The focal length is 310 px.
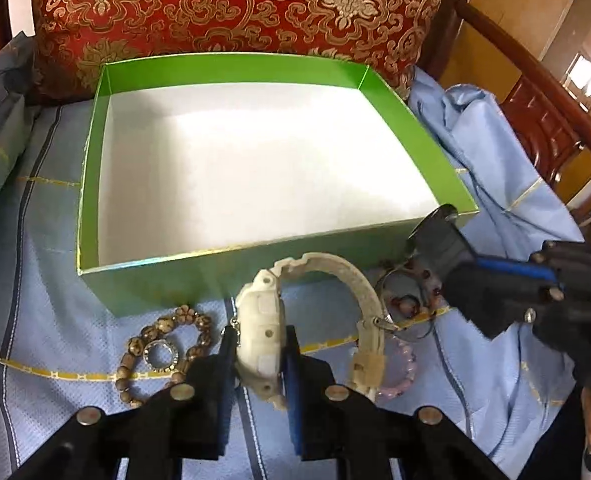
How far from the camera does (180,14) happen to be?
0.668ft

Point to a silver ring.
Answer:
(160, 354)

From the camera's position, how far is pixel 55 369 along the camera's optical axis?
0.135m

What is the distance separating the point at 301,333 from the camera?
0.202 metres

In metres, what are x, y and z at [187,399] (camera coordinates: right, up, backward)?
(-0.028, -0.043, -0.071)

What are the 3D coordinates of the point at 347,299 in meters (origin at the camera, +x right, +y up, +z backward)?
(0.040, -0.045, -0.226)

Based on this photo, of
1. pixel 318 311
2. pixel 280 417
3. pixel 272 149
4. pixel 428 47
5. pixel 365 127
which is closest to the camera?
pixel 280 417

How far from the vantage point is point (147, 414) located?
0.061m

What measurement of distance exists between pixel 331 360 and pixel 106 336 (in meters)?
0.151

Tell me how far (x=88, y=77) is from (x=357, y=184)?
295 millimetres

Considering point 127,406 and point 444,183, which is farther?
point 444,183

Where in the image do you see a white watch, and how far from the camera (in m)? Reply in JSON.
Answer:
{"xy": [265, 323], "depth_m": 0.098}

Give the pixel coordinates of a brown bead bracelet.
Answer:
[183, 321]

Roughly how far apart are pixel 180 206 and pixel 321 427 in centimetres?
19.9

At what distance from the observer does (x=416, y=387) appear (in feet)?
0.660

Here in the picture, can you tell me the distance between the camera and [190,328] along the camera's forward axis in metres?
0.183

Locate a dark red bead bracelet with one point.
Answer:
(409, 296)

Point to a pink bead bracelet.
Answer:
(399, 368)

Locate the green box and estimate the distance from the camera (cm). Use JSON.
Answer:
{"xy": [177, 268], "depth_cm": 13.8}

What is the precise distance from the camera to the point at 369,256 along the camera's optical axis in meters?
0.217

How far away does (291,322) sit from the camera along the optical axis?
20.4 centimetres

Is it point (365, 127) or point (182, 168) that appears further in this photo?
point (365, 127)
